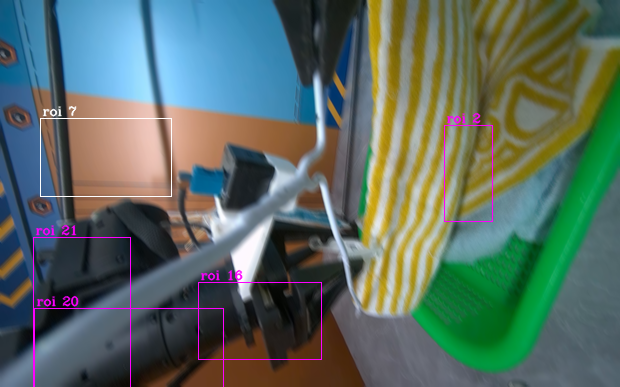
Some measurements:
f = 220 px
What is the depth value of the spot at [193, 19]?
53.7 centimetres

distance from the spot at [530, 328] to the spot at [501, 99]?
18.4 centimetres

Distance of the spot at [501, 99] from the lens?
20.5 centimetres

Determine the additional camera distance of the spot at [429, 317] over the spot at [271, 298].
10.4 centimetres

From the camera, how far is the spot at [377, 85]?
16.9 centimetres

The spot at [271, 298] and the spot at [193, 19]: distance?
67.2 centimetres

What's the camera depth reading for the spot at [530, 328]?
16.2 centimetres

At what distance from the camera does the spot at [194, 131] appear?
60.3 centimetres

